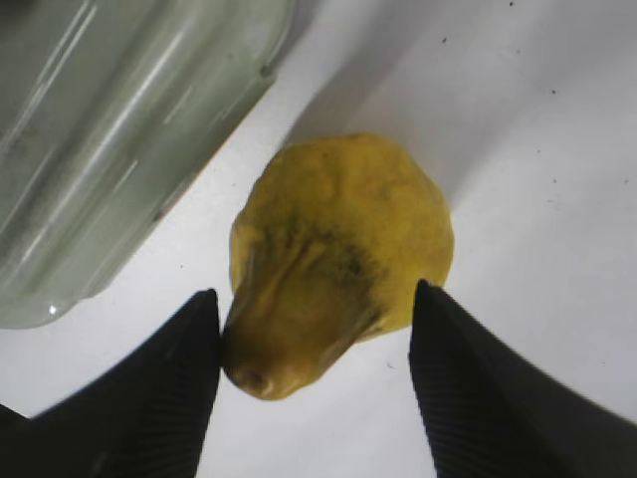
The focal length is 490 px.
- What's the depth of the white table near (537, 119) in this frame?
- about 170 mm
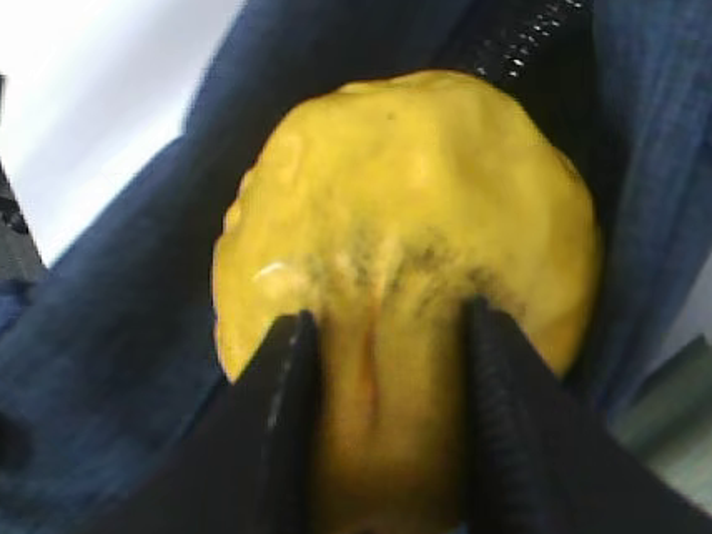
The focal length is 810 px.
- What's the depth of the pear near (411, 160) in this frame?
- about 121 mm
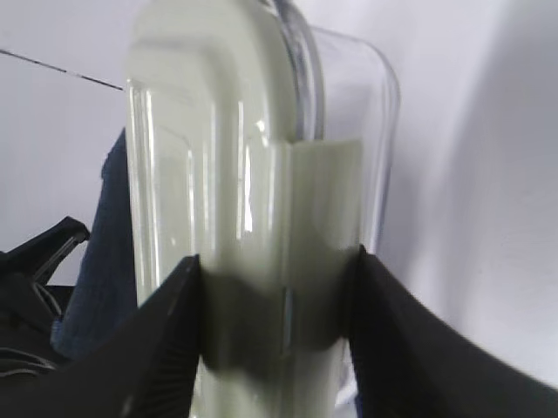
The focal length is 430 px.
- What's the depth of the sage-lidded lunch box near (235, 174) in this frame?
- about 94 mm
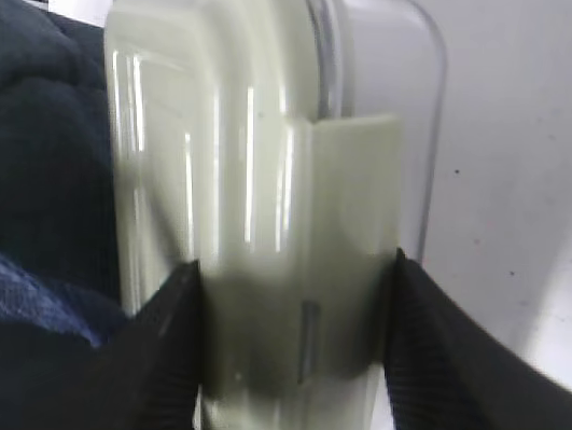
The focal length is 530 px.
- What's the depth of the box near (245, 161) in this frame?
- about 88 mm
